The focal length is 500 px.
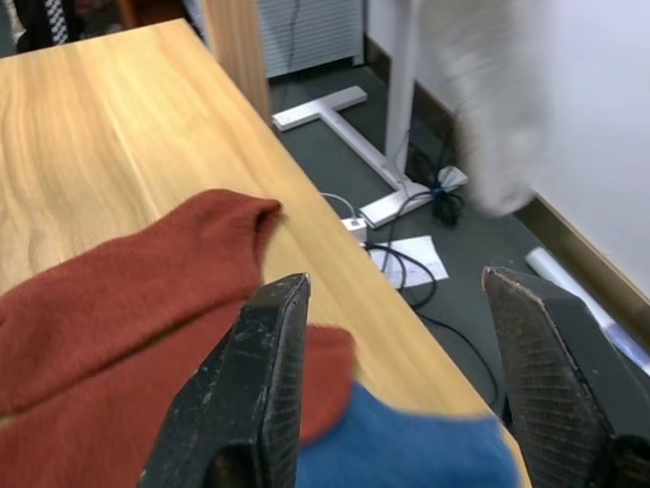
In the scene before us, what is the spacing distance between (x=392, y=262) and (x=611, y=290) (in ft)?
1.482

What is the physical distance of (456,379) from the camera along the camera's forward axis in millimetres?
236

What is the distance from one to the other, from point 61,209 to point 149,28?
0.798 ft

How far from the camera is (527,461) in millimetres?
81

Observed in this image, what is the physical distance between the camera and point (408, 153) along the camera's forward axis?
126.4 cm

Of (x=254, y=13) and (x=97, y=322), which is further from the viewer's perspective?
(x=254, y=13)

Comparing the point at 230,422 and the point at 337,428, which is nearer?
the point at 230,422

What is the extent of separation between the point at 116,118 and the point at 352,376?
0.923ft

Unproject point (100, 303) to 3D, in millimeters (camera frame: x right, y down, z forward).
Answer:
(-117, 31, 264)

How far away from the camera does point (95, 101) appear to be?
400 mm

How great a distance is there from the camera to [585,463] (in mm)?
61

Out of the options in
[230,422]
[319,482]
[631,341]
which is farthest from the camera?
[631,341]

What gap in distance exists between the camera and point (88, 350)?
24.6cm

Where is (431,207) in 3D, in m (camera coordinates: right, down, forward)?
(0.259, -0.088, 1.193)

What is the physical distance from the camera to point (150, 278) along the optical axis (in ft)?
0.897

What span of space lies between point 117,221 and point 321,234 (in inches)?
5.03

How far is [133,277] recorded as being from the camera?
274 millimetres

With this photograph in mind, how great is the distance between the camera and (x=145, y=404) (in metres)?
0.226

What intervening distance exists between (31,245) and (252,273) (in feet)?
0.462

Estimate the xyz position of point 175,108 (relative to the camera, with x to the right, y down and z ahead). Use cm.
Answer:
(-11.7, -10.6, 39.1)

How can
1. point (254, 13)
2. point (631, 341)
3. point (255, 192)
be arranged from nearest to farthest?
point (255, 192), point (254, 13), point (631, 341)

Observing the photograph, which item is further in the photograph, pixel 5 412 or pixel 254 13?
pixel 254 13

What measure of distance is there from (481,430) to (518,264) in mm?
940
